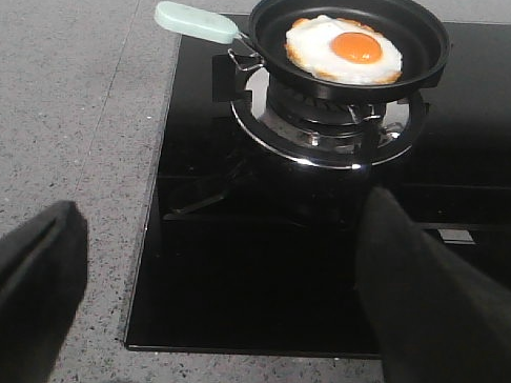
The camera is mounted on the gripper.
**How far apart are the small black pan at pixel (x=405, y=22) and the fried egg at pixel (x=342, y=51) in real space, point to point, in inches? Roughly is fine.**
3 in.

